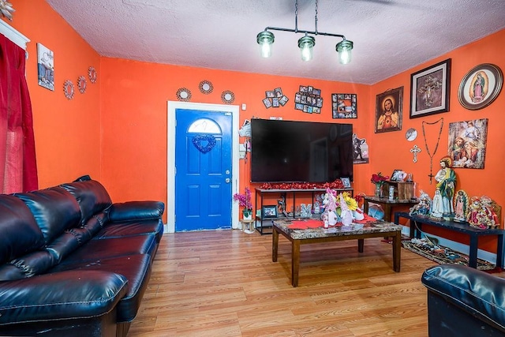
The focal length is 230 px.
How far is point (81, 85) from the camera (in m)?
2.984
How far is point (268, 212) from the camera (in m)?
4.008
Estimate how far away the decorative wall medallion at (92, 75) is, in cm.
326.4
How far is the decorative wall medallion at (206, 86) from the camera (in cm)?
390.2
